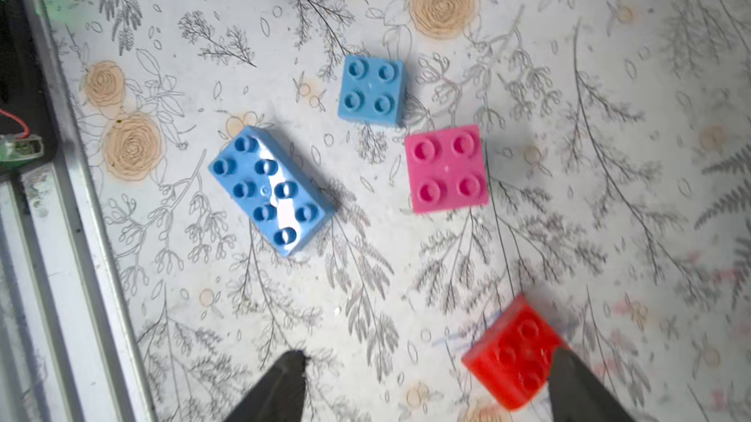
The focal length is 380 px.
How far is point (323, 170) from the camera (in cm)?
22.0
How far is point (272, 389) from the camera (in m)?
0.078
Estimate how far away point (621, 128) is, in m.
0.209
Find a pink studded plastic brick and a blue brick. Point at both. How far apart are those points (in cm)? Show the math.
Pink studded plastic brick: pixel (445, 163), depth ≈ 15.7 cm
Blue brick: pixel (253, 168), depth ≈ 19.9 cm
Difference in the image plane ≈ 9.9 cm
Depth difference = 19.9 − 15.7 = 4.2 cm
Distance = √(difference in the image plane² + depth difference²) = √(9.9² + 4.2²) = 10.8 cm
